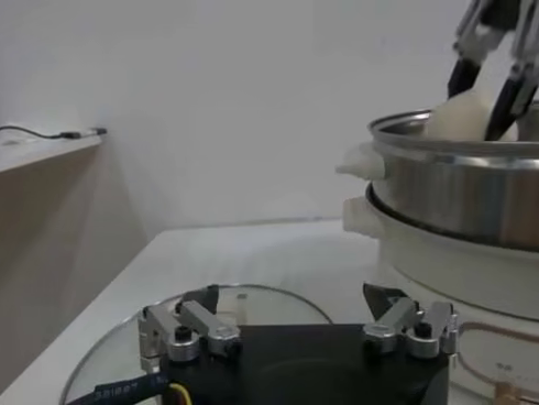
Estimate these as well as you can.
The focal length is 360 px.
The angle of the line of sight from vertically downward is 72 degrees.
